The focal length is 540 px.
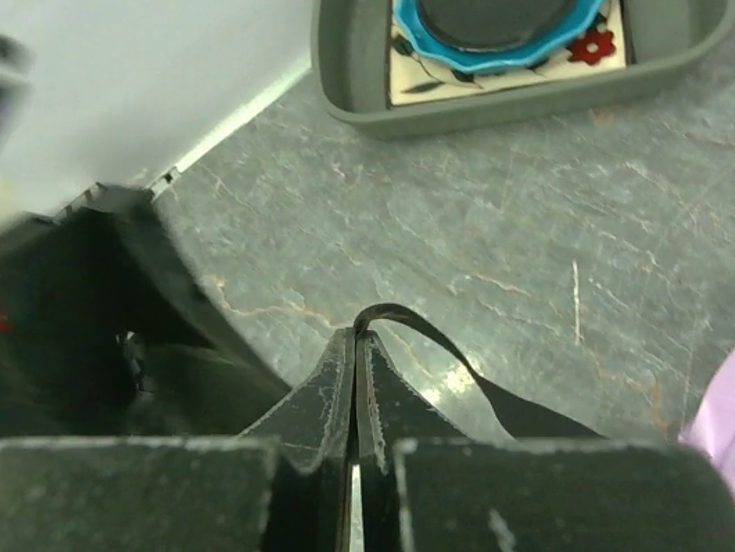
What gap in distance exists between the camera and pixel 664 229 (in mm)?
423

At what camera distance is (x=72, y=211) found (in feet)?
0.547

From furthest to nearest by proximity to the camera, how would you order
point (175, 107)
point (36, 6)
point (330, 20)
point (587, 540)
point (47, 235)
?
point (175, 107) → point (330, 20) → point (36, 6) → point (47, 235) → point (587, 540)

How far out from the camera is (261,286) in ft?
1.719

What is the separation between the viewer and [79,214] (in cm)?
16.6

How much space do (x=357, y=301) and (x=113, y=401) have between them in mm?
316

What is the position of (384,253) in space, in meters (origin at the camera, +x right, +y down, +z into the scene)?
(0.016, -0.021, 0.493)

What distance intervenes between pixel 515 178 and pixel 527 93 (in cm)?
7.3

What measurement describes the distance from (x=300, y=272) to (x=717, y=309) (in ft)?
1.124

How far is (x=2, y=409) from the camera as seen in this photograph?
134mm

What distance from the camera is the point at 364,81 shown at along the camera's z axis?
1.797 ft

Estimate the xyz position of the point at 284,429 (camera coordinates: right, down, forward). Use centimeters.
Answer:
(-1.3, 2.3, 8.2)

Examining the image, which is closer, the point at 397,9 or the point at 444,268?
the point at 444,268

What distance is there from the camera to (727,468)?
1.063 ft

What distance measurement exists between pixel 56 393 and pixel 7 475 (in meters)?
0.145

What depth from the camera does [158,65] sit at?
0.570 m

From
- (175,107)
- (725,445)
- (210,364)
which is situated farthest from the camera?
(175,107)

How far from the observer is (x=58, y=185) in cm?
61.7

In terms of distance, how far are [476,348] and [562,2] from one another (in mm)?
301

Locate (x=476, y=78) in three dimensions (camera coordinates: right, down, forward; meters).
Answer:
(0.097, -0.177, 0.482)

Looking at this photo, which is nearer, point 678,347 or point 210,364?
point 210,364

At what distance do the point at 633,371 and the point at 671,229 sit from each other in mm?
117

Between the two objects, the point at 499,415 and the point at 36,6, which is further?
the point at 36,6
